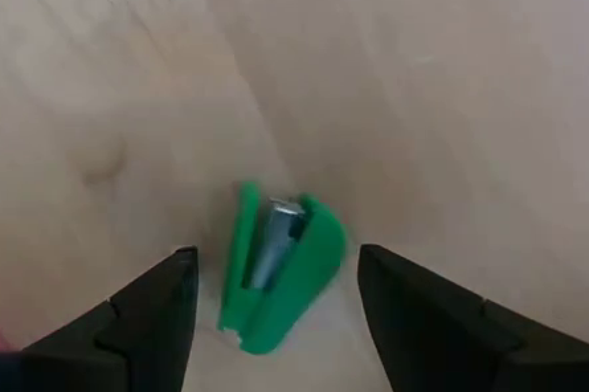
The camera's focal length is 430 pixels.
The green stapler at <274, 266> lies roughly 1 centimetre from the fingertips.
